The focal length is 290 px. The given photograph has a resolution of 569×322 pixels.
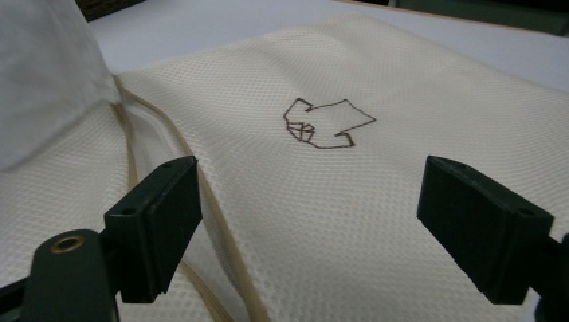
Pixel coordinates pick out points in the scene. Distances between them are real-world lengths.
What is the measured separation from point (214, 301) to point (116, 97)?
0.176 meters

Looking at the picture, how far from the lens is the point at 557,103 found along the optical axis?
0.231 m

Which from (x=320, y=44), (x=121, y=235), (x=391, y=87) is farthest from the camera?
(x=320, y=44)

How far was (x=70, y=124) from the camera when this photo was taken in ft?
0.676

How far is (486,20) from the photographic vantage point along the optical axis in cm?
131.3

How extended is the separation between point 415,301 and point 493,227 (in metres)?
0.069

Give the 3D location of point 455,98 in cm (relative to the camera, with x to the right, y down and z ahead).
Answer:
(14.3, -5.2, 24.1)

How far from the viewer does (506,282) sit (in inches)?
2.73

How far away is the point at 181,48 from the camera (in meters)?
0.304

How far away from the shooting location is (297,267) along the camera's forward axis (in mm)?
135

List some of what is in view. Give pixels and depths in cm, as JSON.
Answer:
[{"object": "small dark outline drawing", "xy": [326, 122], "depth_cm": 21.2}, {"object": "tan drawstring", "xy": [219, 213], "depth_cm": 14.0}]

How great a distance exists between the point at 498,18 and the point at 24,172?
170.0 cm

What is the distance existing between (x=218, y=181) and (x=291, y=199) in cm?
4.2

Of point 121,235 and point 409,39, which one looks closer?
point 121,235

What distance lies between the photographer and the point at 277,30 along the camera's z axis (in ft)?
1.127

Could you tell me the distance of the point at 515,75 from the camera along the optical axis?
28.0cm

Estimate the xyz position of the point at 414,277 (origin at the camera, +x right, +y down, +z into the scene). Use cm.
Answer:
(5.9, 5.3, 13.2)

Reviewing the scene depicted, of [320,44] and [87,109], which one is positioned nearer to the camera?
[87,109]
